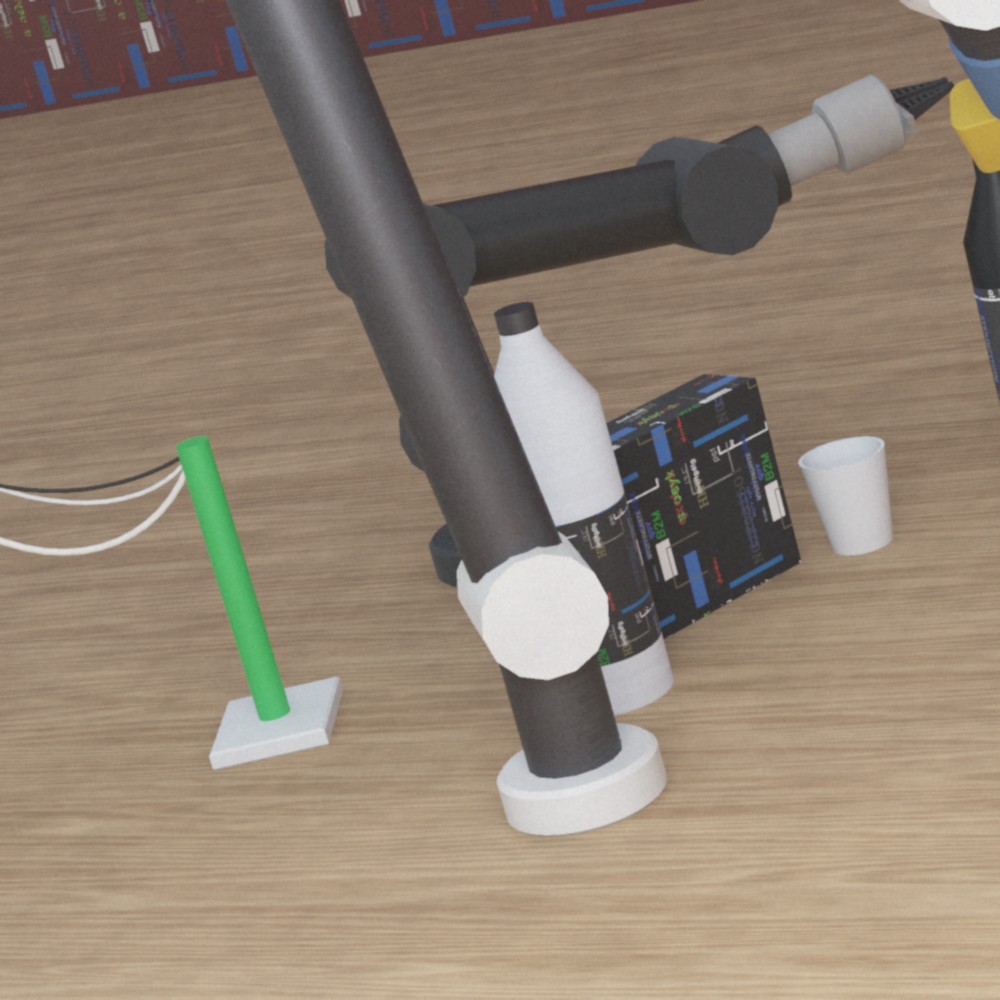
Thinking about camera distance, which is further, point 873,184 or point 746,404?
point 873,184

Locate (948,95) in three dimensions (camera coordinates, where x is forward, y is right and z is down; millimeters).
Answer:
(4171, 563, -507)

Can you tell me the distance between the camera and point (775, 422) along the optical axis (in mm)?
3069

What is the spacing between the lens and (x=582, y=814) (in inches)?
89.87

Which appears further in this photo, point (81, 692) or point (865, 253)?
point (865, 253)

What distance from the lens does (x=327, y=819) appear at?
2438mm

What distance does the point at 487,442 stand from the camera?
222.9cm

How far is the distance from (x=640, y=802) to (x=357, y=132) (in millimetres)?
505

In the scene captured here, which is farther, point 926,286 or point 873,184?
point 873,184

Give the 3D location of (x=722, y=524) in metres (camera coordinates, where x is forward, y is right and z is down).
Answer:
(2.636, 0.176, 0.019)

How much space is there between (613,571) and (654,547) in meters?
0.143

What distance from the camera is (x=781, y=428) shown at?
3047 millimetres

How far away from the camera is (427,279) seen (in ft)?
7.202

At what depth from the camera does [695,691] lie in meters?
2.487

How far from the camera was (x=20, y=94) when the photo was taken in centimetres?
598.0

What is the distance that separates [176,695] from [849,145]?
0.767m

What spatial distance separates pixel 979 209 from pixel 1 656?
3.175 feet

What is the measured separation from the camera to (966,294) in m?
3.304

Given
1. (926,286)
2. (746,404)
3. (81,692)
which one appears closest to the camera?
(746,404)

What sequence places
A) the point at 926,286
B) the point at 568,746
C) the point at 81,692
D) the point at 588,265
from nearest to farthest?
the point at 568,746 < the point at 81,692 < the point at 926,286 < the point at 588,265

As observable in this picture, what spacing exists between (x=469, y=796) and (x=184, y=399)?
139.9cm

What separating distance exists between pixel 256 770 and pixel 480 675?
0.199m

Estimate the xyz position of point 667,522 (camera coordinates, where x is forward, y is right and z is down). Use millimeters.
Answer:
(2600, 131, 18)
